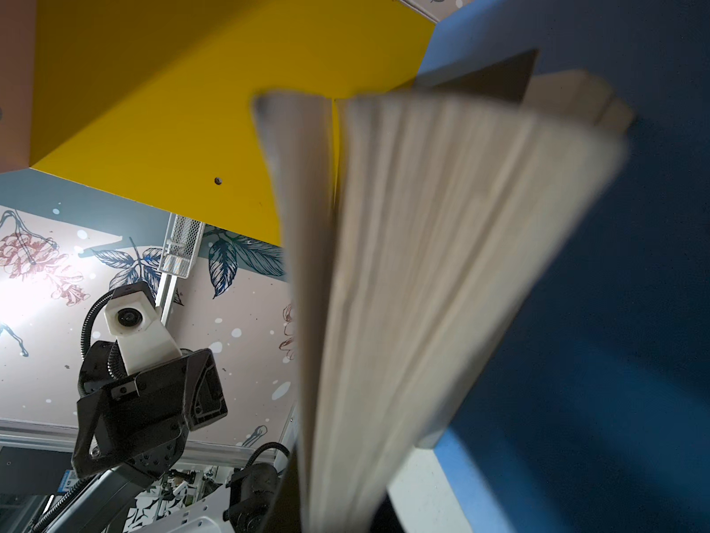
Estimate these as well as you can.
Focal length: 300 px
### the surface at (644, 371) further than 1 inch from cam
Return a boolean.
True

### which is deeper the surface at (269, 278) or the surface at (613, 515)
surface at (269, 278)

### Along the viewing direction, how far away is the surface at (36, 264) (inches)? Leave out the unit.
21.3

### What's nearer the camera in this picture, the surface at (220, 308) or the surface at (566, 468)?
surface at (566, 468)

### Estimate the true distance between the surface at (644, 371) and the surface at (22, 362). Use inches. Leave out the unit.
37.3

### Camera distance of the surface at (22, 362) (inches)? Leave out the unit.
23.1

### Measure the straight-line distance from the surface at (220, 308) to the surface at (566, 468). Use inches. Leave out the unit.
27.0

